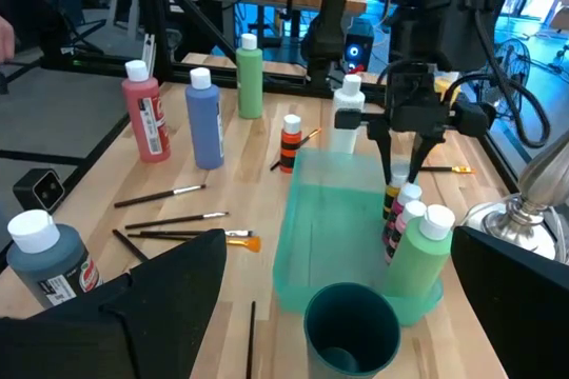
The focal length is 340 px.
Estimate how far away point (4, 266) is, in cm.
40.5
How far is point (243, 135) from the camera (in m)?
0.666
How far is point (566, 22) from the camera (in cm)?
424.7
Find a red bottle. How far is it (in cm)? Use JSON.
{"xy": [140, 84], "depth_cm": 49.2}
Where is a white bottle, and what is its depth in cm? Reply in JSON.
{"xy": [349, 96], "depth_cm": 53.5}
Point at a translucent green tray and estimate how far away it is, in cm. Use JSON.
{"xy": [330, 246], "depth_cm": 48.2}
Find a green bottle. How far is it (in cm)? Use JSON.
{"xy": [248, 54], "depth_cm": 62.6}
